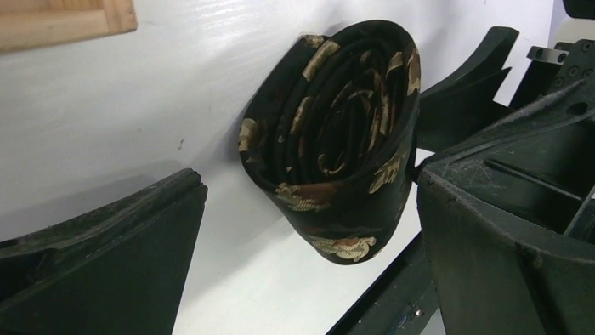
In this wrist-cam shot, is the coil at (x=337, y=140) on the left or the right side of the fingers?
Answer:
right
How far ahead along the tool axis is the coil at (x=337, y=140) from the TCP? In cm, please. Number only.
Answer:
3.7
